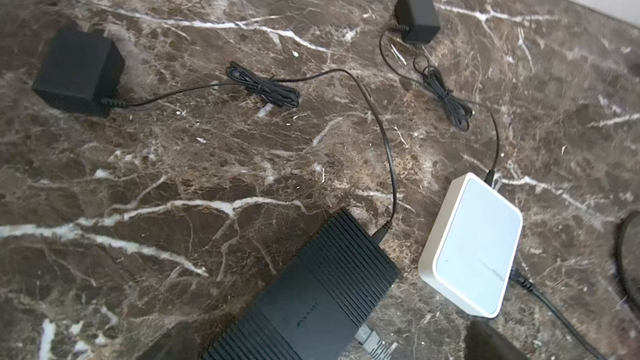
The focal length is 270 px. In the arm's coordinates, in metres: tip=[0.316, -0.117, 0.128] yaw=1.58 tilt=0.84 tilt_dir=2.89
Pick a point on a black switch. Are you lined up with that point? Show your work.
Black switch: pixel (315, 311)
Spot straight below the gripper: (286, 315)
Error right in the picture ≈ 0.019 m
Error up in the picture ≈ 0.002 m
Picture right, in the arm's axes = (cos(yaw), sin(yaw)) = (cos(1.58), sin(1.58)) = (-0.009, 1.000)
Picture up, in the arm's axes = (-sin(yaw), cos(yaw)) = (-1.000, -0.009)
Move = error right × picture right + error up × picture up = 0.019 × (-0.009, 1.000) + 0.002 × (-1.000, -0.009) = (-0.002, 0.019) m
New position = tip + move = (0.316, -0.117) + (-0.002, 0.019) = (0.314, -0.098) m
Distance to move = √((-0.002)² + 0.019²) = 0.019 m
Lined up (within 0.02 m)? 0.019 < 0.02, so yes
